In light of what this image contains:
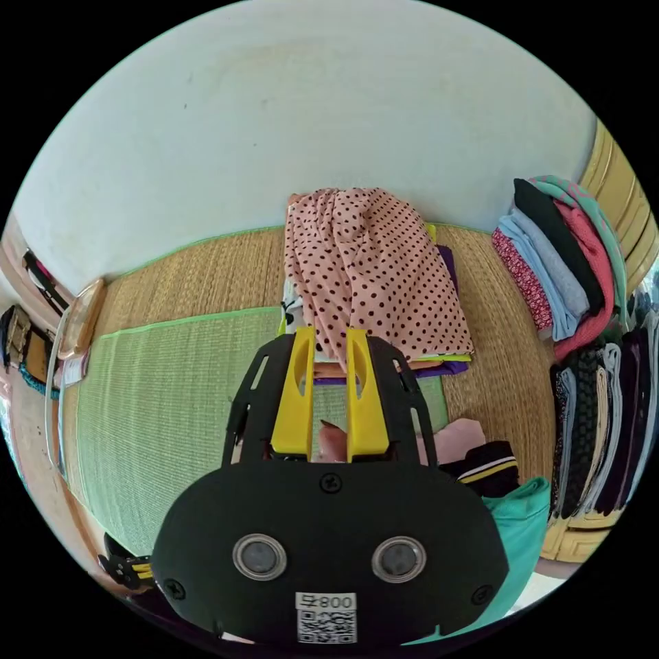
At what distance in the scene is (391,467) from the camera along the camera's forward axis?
0.05m

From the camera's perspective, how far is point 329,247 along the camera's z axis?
0.30 meters

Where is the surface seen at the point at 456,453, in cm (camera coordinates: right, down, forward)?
(20.5, 19.5, 24.0)

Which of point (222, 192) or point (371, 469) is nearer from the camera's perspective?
point (371, 469)

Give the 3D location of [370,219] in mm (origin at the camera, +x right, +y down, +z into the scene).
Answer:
(77, -231, 342)

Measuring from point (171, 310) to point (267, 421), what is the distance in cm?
52.4

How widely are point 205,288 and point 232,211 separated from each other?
0.23 meters

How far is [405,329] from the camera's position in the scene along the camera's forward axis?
0.879 ft

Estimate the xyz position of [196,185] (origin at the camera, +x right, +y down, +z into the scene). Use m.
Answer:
(-0.347, -0.381, 0.329)

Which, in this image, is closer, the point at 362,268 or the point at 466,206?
the point at 362,268

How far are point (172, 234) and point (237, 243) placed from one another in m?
0.24

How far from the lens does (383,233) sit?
329mm

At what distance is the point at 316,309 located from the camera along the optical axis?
252mm

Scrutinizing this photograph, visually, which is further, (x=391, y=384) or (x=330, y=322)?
(x=330, y=322)

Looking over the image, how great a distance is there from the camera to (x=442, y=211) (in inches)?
18.50

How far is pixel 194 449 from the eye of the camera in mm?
275

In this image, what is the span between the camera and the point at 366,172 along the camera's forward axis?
37.7cm

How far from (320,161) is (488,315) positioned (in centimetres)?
54.0

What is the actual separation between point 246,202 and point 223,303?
11.17 inches

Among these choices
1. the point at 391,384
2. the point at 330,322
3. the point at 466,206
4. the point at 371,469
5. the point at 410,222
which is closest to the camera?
the point at 371,469

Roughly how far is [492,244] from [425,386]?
57.2 cm

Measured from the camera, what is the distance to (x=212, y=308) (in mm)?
395

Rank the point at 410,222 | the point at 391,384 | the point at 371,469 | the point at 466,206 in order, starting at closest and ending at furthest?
the point at 371,469 < the point at 391,384 < the point at 410,222 < the point at 466,206
